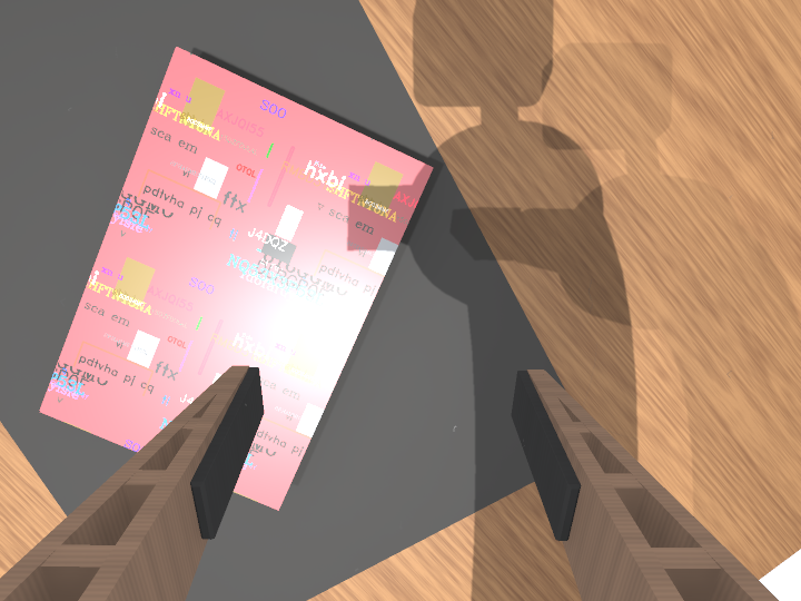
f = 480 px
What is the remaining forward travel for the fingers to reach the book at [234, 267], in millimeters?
163 mm

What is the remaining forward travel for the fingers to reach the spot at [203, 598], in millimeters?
123 mm

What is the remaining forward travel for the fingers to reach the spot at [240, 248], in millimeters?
165 mm

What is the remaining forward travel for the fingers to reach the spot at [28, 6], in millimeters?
226 mm

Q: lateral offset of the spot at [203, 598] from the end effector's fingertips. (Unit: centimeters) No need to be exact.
Left: 12 cm

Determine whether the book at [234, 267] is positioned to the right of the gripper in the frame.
No

